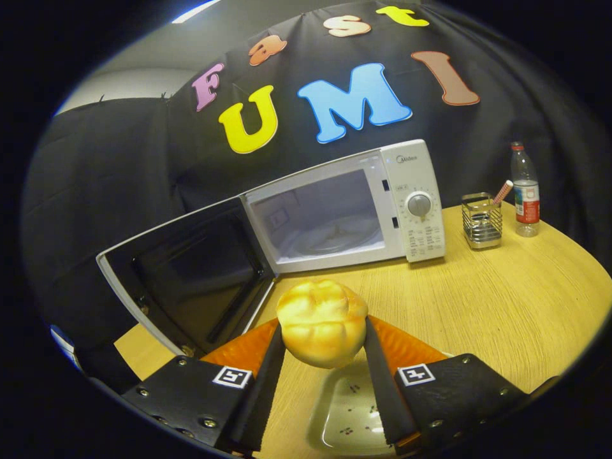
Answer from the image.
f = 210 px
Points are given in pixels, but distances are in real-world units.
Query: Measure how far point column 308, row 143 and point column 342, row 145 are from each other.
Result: 12.1 cm
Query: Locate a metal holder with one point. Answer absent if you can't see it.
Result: column 482, row 219
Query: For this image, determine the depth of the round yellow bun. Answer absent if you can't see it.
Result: 11.6 cm
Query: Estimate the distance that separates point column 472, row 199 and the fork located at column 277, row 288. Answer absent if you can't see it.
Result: absent
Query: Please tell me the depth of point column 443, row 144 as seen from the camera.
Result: 49.1 cm
